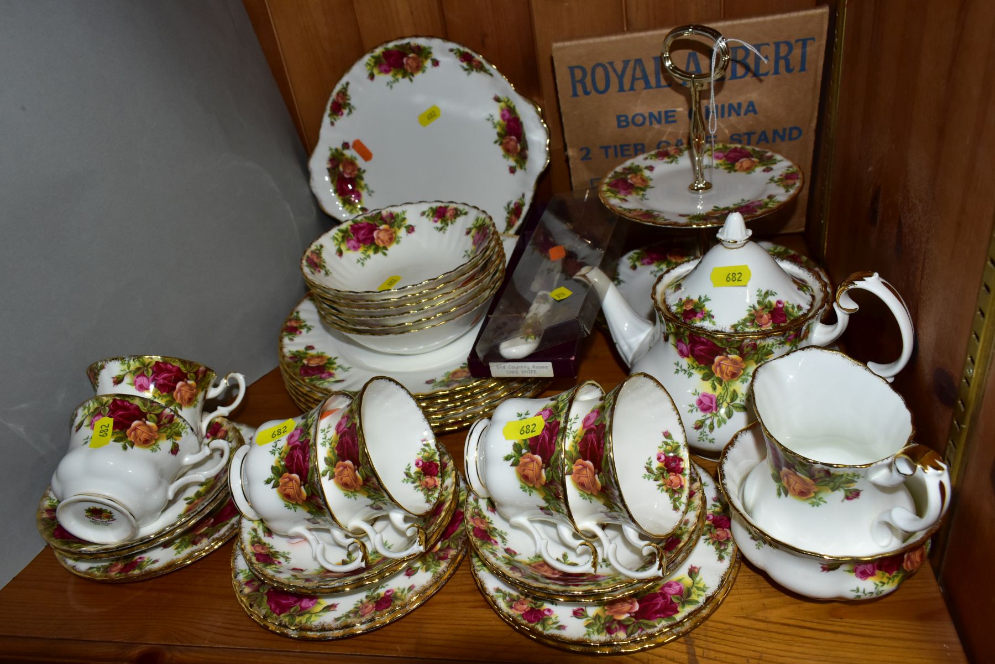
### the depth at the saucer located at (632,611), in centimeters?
72.8

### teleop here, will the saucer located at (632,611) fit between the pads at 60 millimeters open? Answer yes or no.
no

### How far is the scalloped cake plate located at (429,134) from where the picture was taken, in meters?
1.083

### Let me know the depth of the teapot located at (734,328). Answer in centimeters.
76.2

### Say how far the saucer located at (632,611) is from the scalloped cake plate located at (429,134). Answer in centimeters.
53.8

